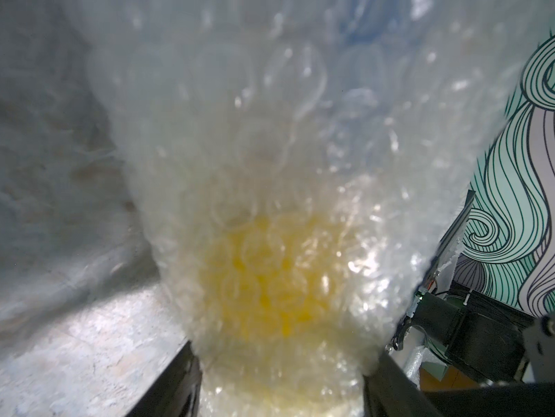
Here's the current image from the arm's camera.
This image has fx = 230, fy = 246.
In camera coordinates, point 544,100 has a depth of 394 mm.
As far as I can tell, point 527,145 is 431 mm from the camera.
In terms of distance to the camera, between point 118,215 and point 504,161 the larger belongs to point 504,161.
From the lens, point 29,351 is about 85 mm away.
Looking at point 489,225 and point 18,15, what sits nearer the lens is point 18,15.
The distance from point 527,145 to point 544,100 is 72 mm.
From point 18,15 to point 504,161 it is 656 mm.
